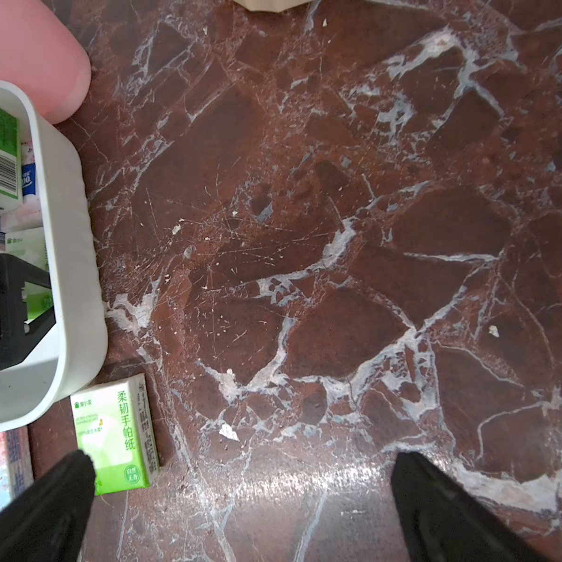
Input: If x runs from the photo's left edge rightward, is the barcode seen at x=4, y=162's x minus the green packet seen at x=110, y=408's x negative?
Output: yes
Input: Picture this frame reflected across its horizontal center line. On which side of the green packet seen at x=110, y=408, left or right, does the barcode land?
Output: left
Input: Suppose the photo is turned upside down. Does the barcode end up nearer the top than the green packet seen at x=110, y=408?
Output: no
